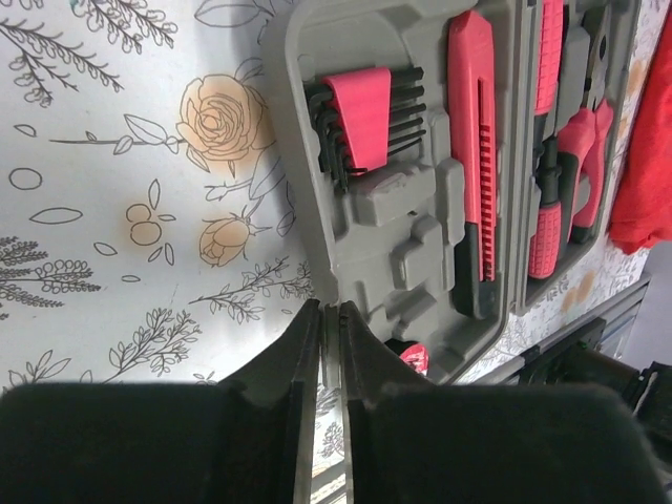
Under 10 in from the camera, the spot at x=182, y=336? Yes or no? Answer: yes
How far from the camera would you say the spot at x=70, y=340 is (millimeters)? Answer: 118 mm
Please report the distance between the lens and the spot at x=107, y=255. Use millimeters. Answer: 118 mm
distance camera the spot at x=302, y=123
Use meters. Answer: 0.12 m
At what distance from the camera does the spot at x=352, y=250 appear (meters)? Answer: 0.17 m
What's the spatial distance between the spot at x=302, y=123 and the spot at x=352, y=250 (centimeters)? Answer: 6 cm
